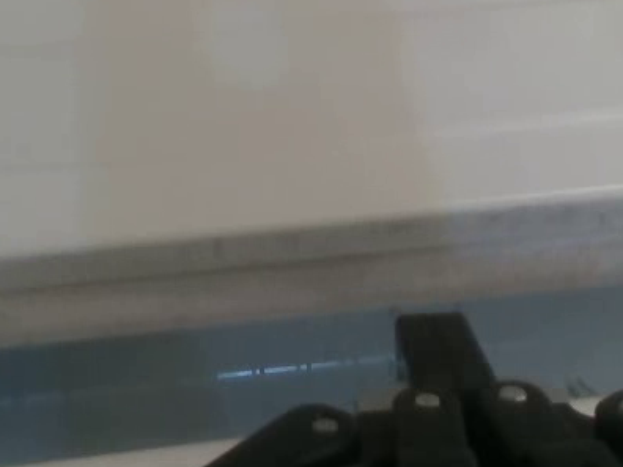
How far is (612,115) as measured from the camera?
220 millimetres

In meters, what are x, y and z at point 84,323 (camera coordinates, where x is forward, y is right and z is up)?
(0.222, -0.054, -0.021)

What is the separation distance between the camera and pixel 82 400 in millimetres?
469

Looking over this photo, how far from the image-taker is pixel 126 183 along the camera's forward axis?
202mm

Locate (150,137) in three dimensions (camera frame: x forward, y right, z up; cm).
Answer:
(20.7, -3.5, 2.1)

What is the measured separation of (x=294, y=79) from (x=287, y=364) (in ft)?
0.921

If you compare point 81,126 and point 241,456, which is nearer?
point 241,456

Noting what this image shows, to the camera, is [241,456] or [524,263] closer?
[241,456]

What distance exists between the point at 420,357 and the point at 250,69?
0.089m

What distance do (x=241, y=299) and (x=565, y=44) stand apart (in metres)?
0.097

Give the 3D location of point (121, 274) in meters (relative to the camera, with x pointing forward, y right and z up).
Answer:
(0.205, -0.041, -0.009)

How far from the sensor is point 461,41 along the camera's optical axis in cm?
22.5

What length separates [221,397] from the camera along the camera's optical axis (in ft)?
1.555

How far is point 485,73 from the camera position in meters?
0.222

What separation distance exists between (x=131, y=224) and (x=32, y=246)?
2.1cm

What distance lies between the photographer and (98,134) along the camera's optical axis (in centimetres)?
20.7

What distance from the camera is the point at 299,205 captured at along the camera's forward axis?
0.667 ft

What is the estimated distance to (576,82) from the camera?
0.223 meters

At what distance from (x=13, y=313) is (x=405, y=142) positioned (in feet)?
0.315
